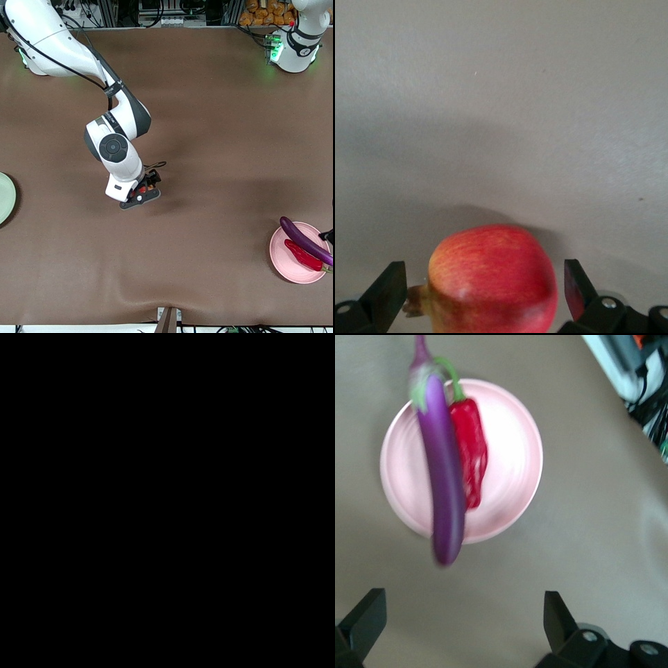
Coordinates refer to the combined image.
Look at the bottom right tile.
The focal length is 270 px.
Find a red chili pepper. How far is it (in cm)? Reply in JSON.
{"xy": [470, 450], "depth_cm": 31.3}
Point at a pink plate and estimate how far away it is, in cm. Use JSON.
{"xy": [515, 474], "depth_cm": 36.7}
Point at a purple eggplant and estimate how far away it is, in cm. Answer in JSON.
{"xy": [442, 474], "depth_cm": 29.7}
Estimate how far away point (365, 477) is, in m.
0.335
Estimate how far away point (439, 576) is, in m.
0.403
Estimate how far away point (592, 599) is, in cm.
49.2
